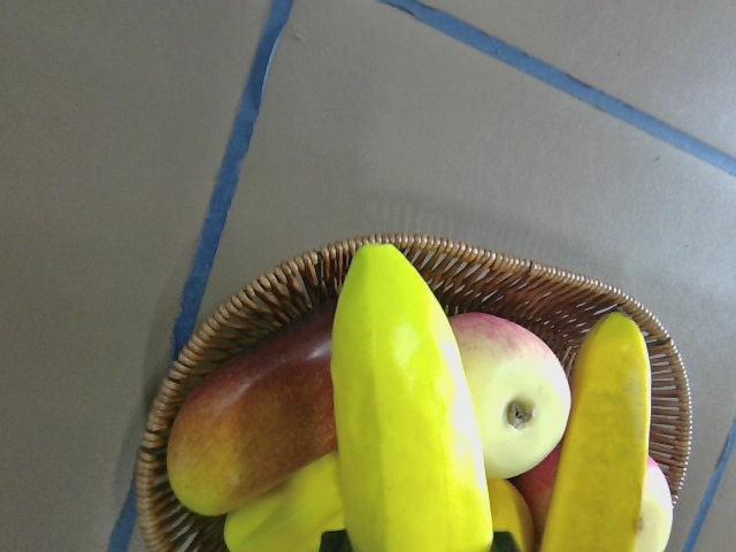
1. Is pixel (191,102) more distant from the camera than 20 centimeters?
Yes.
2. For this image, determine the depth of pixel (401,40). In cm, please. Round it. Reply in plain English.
The distance from the camera to pixel (401,40) is 32 centimeters.
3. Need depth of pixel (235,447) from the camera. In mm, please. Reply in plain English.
From the lens, pixel (235,447) is about 247 millimeters away.
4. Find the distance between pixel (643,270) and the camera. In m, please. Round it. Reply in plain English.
Along the camera's viewing axis, pixel (643,270) is 0.39 meters out.
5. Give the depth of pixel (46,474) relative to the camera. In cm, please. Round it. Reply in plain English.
The z-distance from the camera to pixel (46,474) is 30 centimeters.
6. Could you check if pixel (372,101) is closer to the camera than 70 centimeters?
Yes.
